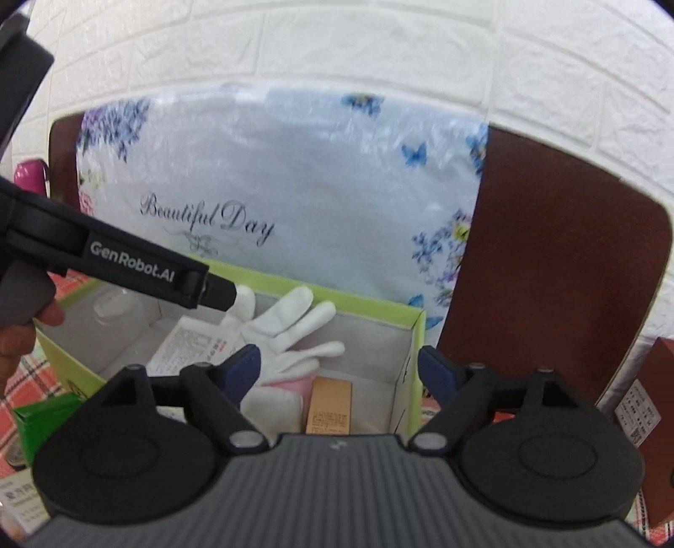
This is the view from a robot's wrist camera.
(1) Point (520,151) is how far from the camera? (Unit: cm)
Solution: 18.5 cm.
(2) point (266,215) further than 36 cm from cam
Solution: No.
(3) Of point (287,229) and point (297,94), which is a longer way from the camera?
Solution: Point (287,229).
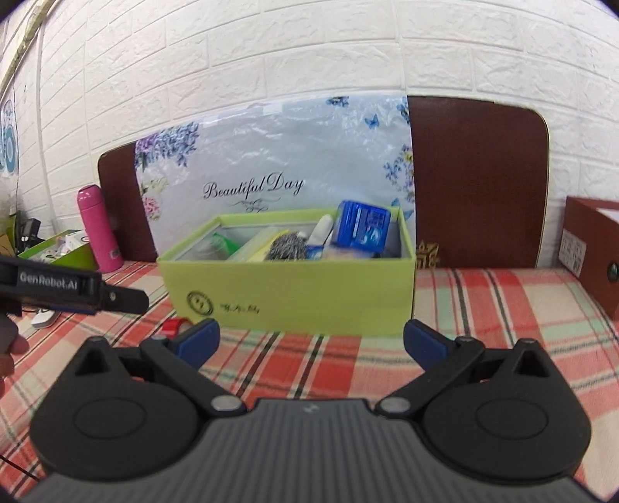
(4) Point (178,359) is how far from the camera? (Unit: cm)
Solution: 7.3 cm.
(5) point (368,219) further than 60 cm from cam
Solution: No.
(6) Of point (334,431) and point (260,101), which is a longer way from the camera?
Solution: Point (260,101).
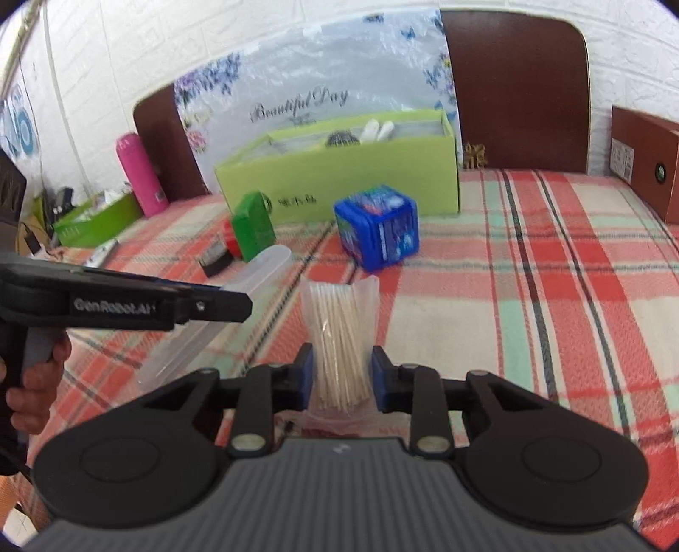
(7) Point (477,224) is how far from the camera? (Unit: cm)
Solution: 30.0 cm.
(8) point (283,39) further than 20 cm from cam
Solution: Yes.
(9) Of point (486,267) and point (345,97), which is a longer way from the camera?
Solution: Point (345,97).
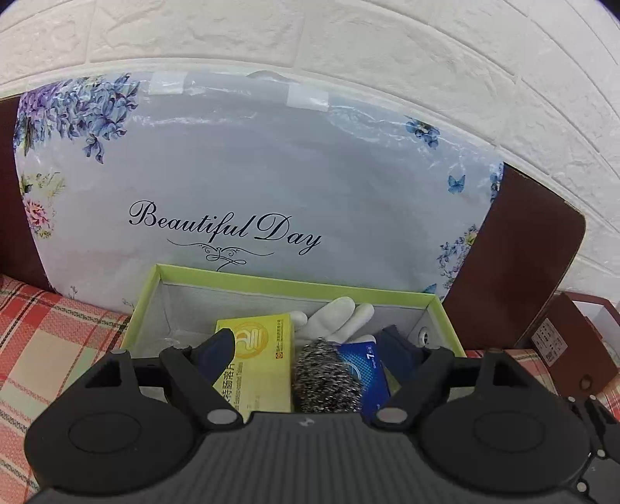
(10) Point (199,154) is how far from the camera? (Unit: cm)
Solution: 19.7 cm.
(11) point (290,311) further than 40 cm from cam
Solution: No.
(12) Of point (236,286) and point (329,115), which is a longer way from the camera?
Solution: Point (236,286).
